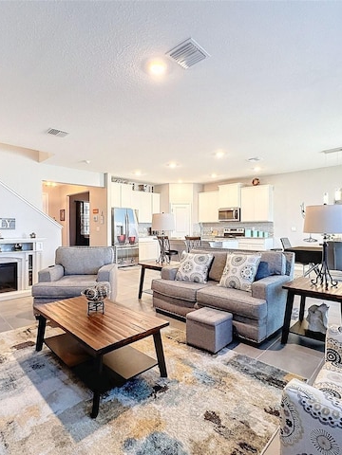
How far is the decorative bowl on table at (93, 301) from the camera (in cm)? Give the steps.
Endpoints: (96, 284), (96, 313)
Actual size ~ 26.6 cm
Apparent size = 313 - 284 = 29 px
Focal length ~ 270 px
Depth = focal length * actual size / apparent size = 270 * 26.6 / 29 = 247.7 cm
